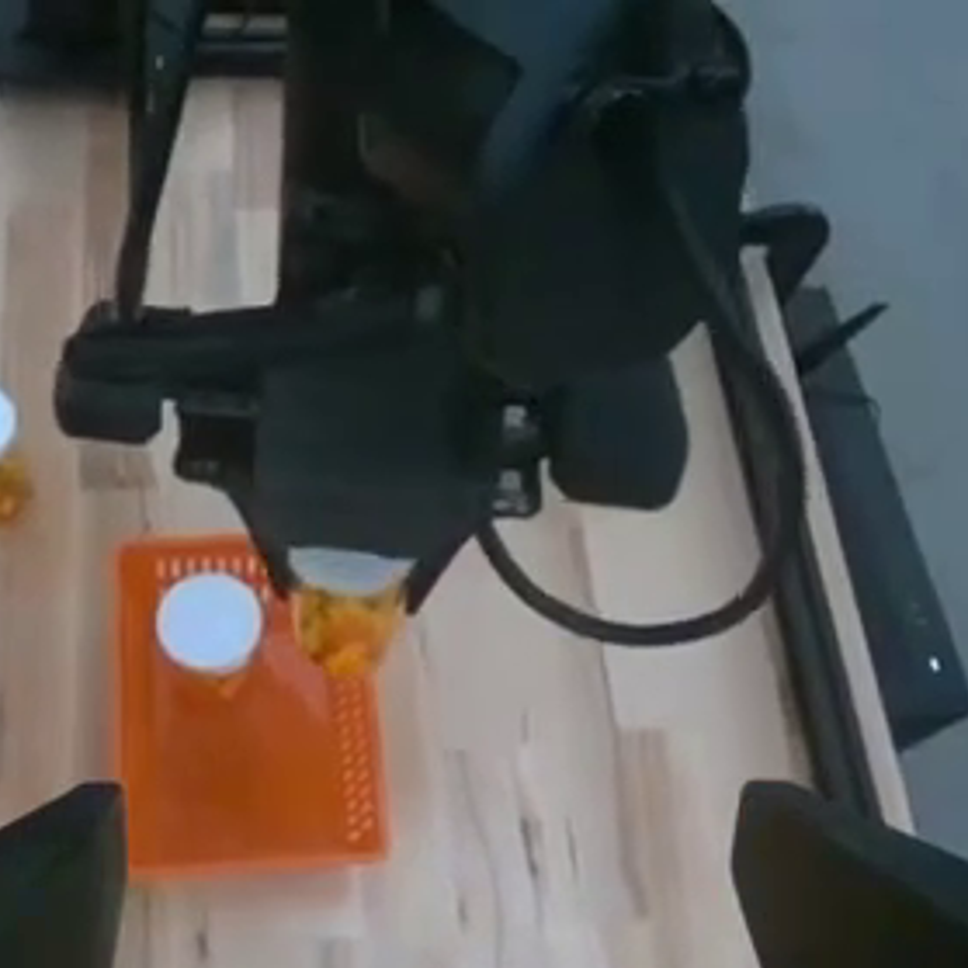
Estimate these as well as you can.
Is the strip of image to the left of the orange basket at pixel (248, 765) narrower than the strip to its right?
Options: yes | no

yes

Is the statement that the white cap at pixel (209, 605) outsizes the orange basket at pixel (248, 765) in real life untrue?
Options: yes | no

yes

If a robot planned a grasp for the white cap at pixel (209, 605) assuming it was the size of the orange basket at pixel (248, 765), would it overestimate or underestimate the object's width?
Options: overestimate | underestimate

overestimate

